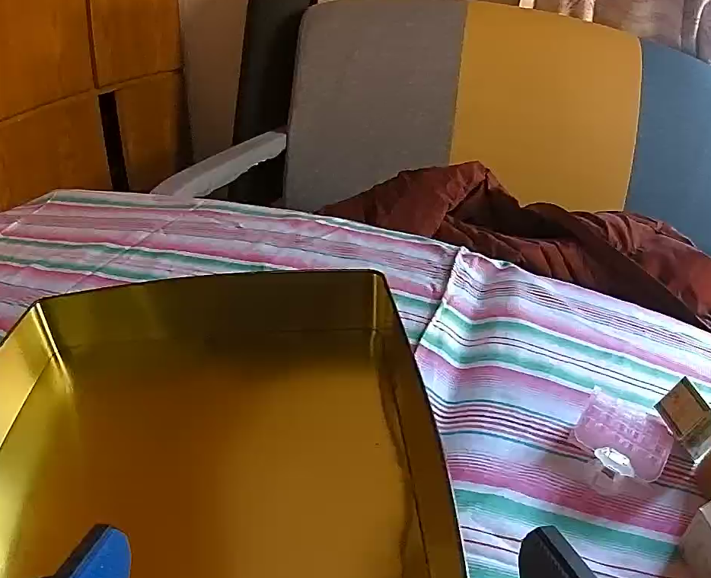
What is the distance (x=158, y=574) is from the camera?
18.3cm

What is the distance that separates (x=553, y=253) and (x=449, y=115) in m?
0.508

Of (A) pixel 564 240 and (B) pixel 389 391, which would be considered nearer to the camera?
(B) pixel 389 391

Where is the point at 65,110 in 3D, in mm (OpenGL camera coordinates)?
(-693, 488, -949)

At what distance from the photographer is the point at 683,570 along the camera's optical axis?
18.6 cm

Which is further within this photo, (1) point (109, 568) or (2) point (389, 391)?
(2) point (389, 391)

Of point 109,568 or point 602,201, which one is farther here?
point 602,201

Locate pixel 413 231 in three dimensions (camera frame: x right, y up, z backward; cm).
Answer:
(7.5, 7.6, -60.1)

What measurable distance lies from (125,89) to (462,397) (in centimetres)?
125.4

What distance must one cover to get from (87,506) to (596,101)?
3.368ft

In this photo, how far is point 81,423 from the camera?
0.879ft

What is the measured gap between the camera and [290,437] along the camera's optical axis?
10.50 inches

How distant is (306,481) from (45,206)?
2.359 ft

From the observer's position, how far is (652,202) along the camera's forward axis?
82.6cm

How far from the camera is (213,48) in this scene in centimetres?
130.8

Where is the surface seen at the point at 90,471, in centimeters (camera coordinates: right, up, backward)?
(-16.1, -10.4, -23.5)

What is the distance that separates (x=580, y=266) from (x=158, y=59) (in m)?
1.294

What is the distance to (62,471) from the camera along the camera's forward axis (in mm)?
233

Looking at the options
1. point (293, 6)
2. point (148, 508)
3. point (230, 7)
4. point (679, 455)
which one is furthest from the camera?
point (230, 7)

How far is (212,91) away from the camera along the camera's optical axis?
4.538 feet

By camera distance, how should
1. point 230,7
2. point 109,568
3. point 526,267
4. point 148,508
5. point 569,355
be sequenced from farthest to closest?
point 230,7 → point 526,267 → point 569,355 → point 148,508 → point 109,568

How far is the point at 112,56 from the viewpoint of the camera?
1052 mm

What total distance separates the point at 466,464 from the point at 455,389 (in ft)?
0.245
